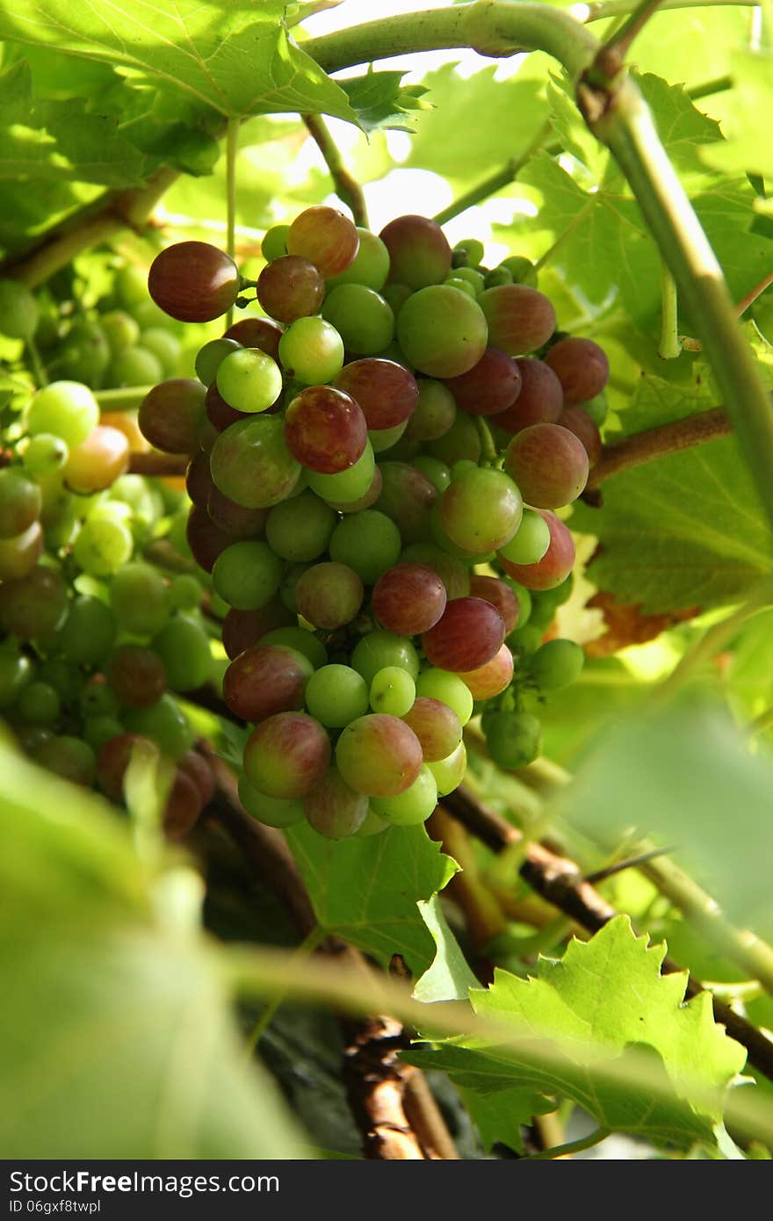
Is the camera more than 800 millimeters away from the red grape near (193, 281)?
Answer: no
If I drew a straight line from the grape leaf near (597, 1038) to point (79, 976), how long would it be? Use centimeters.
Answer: Somewhere around 16.2 centimeters.
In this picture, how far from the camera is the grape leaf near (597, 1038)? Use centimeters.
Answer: I'd estimate 38.5 centimeters.
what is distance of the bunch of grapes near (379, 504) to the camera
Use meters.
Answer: That's 0.377 meters.
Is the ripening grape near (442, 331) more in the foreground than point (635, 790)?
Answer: no
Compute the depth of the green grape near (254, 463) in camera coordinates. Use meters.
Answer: 0.355 meters from the camera.
